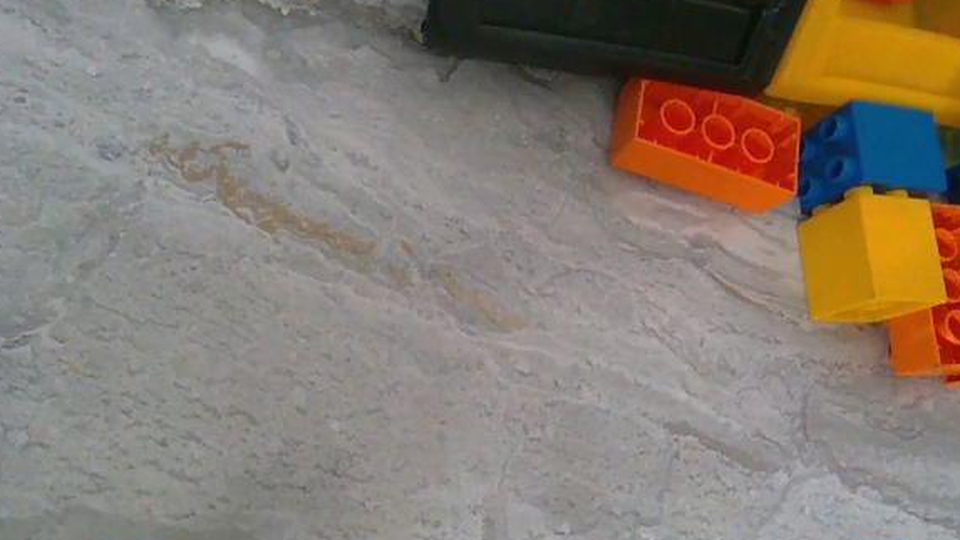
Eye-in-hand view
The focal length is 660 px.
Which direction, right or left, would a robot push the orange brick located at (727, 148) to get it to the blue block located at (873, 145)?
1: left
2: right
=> 2
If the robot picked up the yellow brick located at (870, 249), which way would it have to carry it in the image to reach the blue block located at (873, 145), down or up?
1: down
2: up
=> 2
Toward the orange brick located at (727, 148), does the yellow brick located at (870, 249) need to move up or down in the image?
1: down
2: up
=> 2
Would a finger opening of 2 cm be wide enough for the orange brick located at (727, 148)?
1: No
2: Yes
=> 1
